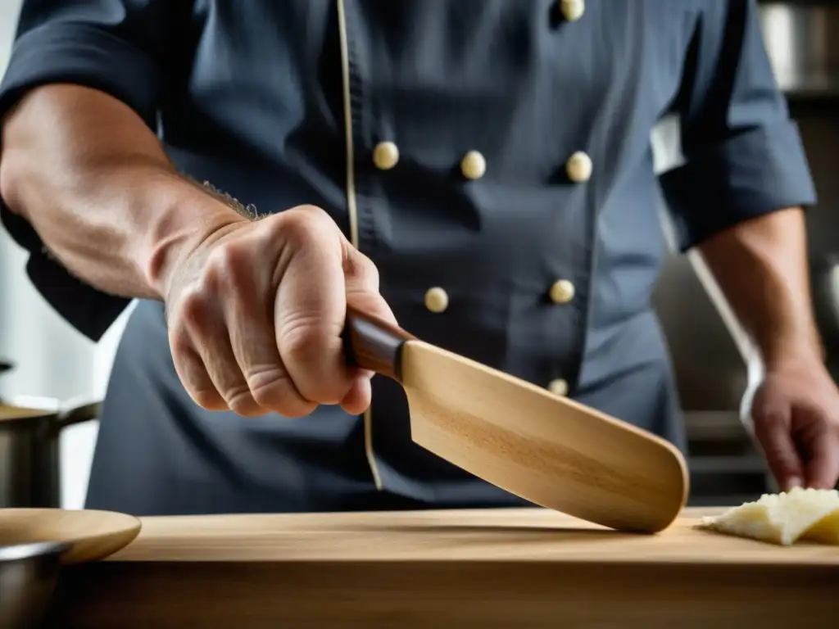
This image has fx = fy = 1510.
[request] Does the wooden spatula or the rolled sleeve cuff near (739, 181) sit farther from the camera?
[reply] The rolled sleeve cuff
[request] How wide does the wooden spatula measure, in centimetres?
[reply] 6.1 centimeters
